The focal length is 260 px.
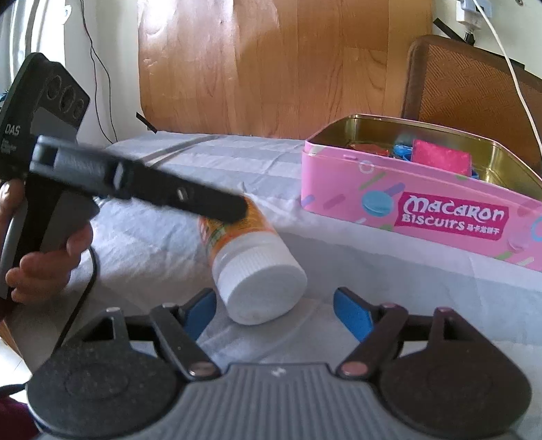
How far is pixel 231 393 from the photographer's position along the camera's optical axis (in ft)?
0.15

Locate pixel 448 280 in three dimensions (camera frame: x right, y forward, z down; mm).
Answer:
(134, 157, 44)

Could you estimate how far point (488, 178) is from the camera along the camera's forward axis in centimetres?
33.7

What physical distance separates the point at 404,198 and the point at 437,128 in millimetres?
307

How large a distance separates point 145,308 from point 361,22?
53.5 centimetres

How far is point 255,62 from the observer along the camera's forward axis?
0.47 m

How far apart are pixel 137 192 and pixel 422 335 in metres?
0.12

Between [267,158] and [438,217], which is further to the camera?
[267,158]

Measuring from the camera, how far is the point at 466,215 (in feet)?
0.56

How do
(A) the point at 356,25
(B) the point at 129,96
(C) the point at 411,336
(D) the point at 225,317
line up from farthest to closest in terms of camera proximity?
1. (B) the point at 129,96
2. (A) the point at 356,25
3. (D) the point at 225,317
4. (C) the point at 411,336

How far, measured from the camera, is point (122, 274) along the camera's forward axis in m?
0.19

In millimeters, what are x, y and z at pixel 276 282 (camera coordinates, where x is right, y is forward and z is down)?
(2, 117, 29)

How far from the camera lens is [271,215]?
246mm

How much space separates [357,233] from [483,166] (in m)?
0.37

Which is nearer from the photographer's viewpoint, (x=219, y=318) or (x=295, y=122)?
(x=219, y=318)

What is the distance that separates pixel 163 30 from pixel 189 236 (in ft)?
2.02

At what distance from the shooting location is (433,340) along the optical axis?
60mm

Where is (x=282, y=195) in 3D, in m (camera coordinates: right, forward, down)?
(0.012, 0.283, -0.027)

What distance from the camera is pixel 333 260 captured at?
187 millimetres

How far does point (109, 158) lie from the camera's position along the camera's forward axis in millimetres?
85

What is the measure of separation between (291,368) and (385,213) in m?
0.19

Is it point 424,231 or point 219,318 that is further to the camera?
point 424,231

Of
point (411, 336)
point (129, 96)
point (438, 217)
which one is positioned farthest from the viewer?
point (129, 96)
